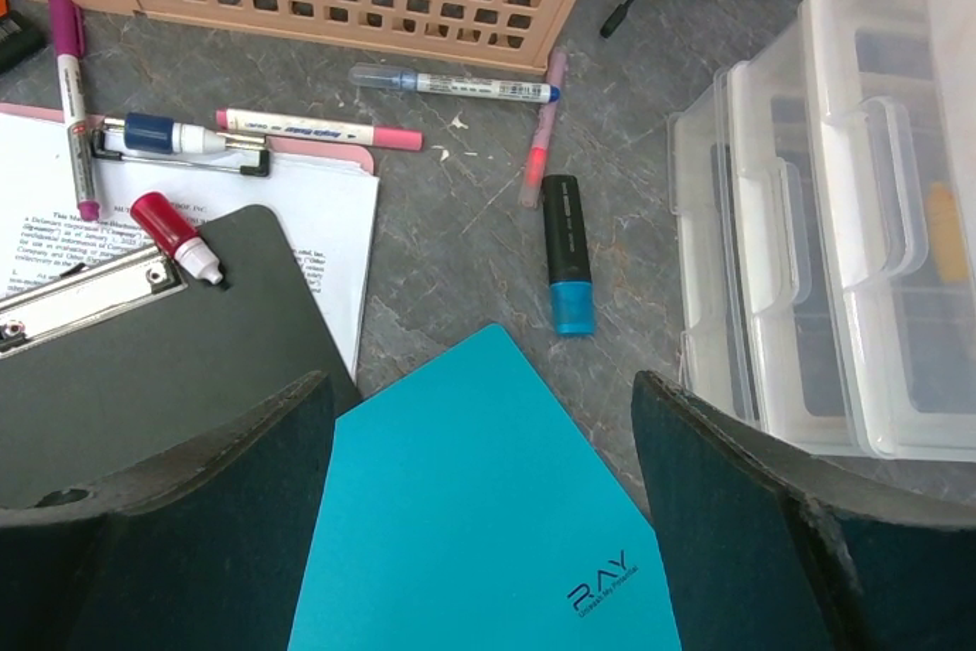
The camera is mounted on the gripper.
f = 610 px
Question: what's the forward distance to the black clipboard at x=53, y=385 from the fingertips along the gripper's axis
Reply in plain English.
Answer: Close to 9.0 cm.

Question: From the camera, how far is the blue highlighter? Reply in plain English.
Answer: Close to 38.2 cm.

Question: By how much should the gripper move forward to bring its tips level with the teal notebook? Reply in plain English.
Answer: 2.5 cm more.

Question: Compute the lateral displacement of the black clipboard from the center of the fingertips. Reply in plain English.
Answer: It's 22.7 cm to the left.

